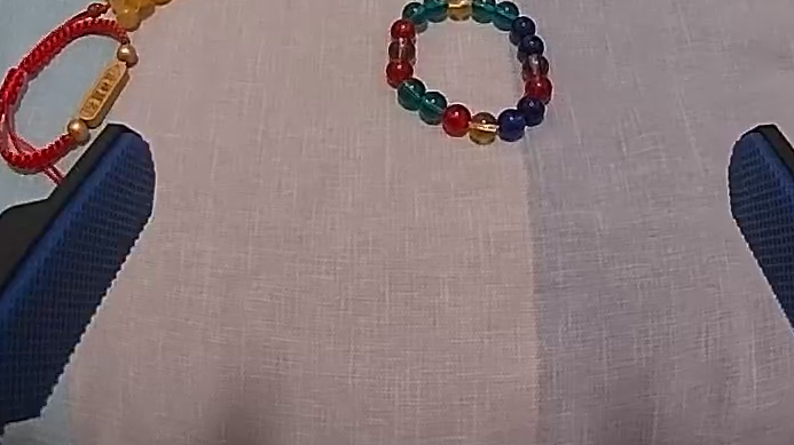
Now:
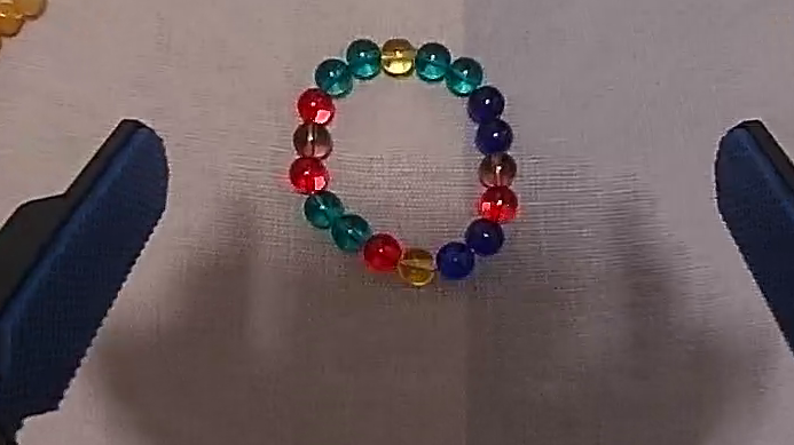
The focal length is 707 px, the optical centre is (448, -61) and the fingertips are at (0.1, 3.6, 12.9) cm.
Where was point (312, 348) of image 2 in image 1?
[404, 189]
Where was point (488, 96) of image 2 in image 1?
[524, 22]
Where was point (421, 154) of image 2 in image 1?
[480, 60]
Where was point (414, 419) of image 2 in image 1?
[488, 241]
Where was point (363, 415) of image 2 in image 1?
[447, 240]
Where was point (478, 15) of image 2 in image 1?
out of view
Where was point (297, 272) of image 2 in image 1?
[392, 137]
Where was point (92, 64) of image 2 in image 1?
[229, 17]
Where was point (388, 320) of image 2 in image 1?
[464, 167]
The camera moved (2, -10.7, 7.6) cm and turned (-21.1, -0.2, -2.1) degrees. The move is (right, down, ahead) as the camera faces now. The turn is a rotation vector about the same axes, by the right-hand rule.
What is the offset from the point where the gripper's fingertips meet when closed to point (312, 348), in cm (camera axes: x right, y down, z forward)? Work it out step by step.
Same point in image 1: (404, 189)
Lens distortion: too large to triangulate
Estimated depth ≈ 15.6 cm
Right of the camera ≈ -3.5 cm
Down from the camera ≈ 10.4 cm
From the fingertips = (right, down, depth) - fingertips = (-3.5, 10.4, 15.6) - (0.1, 3.6, 12.9) = (-3.6, 6.8, 2.7) cm
If I closed now, would that point be between the fingertips? no
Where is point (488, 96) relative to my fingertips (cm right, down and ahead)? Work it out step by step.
Same point in image 1: (524, 22)
Lens distortion: small
With the camera's turn undone = (524, 22) rotated by (21.1, 0.2, 2.1) degrees = (530, -240)
Disparity in y = -240 - 96 = -336 px
Pixels from centre = -240 - (-61) = -179 px
Depth = (focal length * move down - pixels from centre * move ahead) / disparity = (707 * (-10.7) - (-179) * 7.6) / (-336) = (-7564.9 - (-1360.4)) / (-336) = -6204.5 / (-336) = 18.5 cm
Right of the camera = (x - centre x) * depth / focal length = (488 - 448) * 18.5 / 707 = 1.0 cm
Down from the camera = (y - centre y) * depth / focal length = (96 - (-61)) * 18.5 / 707 = 4.1 cm
From the fingertips = (right, down, depth) - fingertips = (1.0, 4.1, 18.5) - (0.1, 3.6, 12.9) = (0.9, 0.5, 5.6) cm
If I closed now, would that point be between the fingertips? no
